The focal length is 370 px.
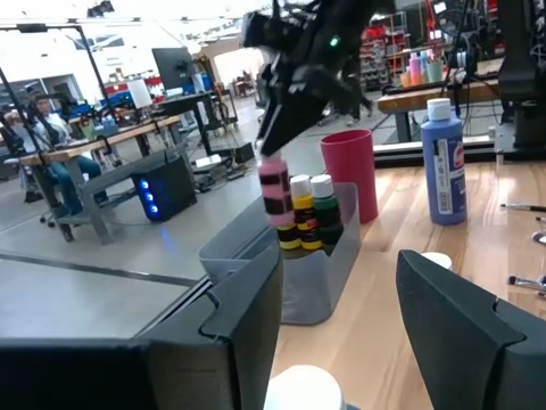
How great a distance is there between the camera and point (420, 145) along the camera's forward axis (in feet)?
2.559

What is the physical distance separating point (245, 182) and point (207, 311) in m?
4.009

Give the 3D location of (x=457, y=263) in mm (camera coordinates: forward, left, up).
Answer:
(392, -206, -65)

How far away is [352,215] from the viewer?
0.467 meters

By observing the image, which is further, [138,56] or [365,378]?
[138,56]

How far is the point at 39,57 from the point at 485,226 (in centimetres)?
513.9

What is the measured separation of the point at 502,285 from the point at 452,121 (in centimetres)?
20.8

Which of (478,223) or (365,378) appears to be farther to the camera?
(478,223)

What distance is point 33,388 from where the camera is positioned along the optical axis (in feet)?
0.123

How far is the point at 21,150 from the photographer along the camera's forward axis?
3196 mm

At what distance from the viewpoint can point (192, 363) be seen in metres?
0.045

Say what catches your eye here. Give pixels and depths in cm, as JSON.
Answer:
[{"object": "small pink bottle", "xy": [273, 190], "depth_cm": 39.7}]

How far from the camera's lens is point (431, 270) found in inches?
3.39

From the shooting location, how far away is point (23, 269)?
127.04 inches

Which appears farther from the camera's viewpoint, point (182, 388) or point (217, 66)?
point (217, 66)

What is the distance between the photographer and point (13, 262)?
343.8 centimetres

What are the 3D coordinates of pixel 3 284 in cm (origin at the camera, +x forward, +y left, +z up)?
(303.8, 206.3, -61.2)

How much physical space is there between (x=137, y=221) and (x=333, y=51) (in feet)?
11.905
